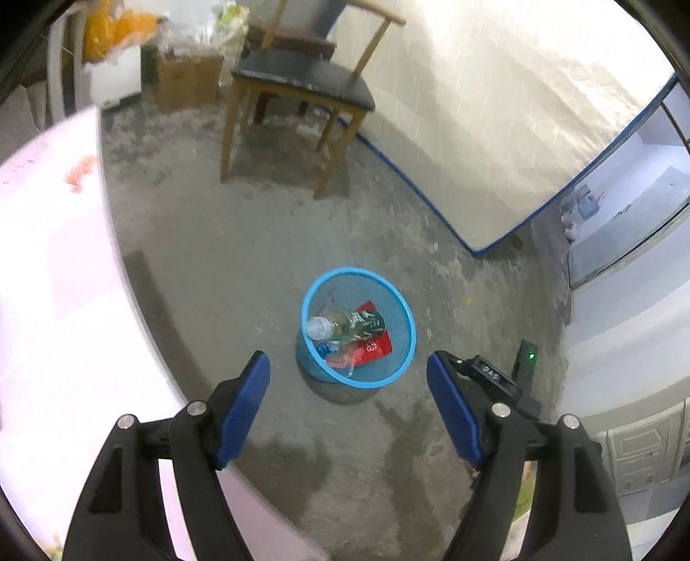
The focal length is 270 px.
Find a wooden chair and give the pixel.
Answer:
[302,90]

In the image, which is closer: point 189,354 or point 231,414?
point 231,414

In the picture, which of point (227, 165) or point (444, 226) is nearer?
point (227, 165)

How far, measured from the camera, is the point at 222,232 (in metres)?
0.703

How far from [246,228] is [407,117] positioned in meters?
0.892

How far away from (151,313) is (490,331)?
3.960 ft

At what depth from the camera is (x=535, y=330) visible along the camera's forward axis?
3.971 feet

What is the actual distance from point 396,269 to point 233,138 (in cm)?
84.1

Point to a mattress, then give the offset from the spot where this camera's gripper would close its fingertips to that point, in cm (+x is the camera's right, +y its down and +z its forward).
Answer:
[496,116], offset (61.6, -74.1, 64.8)

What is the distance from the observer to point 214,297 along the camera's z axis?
617 mm

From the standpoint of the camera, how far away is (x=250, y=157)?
0.876 meters

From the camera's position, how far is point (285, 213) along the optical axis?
2.706 feet

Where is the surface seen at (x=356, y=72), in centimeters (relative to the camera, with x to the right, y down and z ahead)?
(4.0, -76.5, 70.3)

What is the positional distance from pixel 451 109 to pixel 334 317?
1.015 metres

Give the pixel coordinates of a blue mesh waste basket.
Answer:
[398,317]

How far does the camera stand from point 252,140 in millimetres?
923

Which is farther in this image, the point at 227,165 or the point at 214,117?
the point at 214,117

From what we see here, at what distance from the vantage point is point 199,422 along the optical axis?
63mm

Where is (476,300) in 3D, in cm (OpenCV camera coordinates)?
(56.6, 4.5, 105.0)

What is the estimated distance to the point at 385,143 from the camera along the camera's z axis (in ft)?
3.825

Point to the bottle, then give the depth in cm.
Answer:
(346, 326), 51.1 cm
